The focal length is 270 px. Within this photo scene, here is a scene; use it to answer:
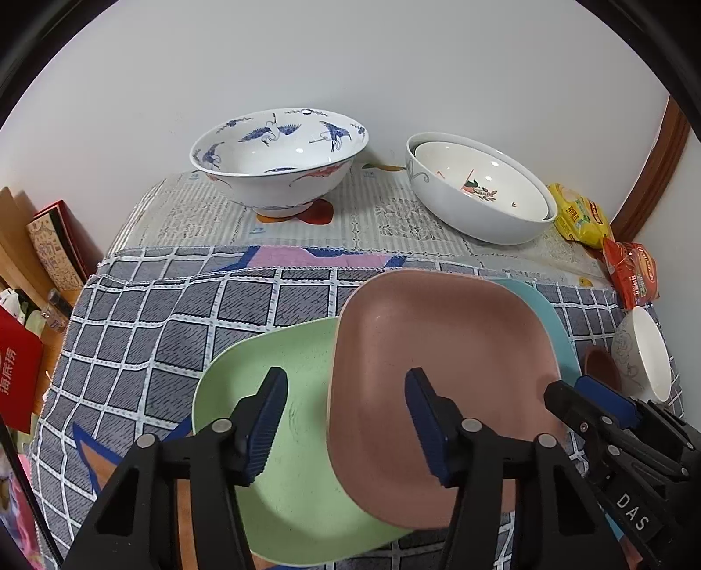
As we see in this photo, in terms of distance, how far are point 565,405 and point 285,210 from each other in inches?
10.97

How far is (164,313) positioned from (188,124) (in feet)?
0.914

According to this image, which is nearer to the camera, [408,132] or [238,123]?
[238,123]

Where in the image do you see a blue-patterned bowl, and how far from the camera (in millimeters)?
[280, 157], 304 millimeters

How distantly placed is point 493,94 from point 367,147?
20.7 centimetres

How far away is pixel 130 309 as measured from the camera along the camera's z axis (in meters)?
0.180

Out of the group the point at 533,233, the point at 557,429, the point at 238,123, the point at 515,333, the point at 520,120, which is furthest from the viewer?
the point at 520,120

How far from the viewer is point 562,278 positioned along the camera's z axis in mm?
250

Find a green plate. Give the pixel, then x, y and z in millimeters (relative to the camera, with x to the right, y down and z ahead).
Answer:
[280, 483], at (-42, 118, 126)

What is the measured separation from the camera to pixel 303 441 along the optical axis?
0.467 ft

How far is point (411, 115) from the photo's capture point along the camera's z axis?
30.9cm

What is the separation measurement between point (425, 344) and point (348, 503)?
4.26 inches

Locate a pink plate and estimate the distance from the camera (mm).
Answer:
(439, 342), 159 mm

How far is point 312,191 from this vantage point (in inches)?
8.84

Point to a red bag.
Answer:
[17,376]

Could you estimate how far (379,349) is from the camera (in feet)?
0.494

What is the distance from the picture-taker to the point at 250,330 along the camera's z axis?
176mm

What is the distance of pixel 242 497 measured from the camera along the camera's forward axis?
0.110 m

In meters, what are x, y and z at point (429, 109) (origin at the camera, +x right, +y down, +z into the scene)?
(0.107, -0.240, 0.300)

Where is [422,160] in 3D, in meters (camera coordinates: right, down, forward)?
(0.089, -0.154, 0.301)

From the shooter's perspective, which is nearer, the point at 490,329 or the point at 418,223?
the point at 490,329
